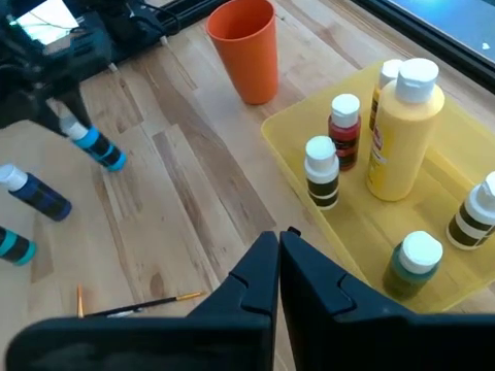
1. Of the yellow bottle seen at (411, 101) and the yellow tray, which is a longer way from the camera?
The yellow tray.
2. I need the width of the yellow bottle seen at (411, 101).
Around 4.4 centimetres.
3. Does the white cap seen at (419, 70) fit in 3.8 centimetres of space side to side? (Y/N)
Y.
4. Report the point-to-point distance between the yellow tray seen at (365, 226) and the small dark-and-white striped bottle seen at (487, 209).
Around 11.9 centimetres.
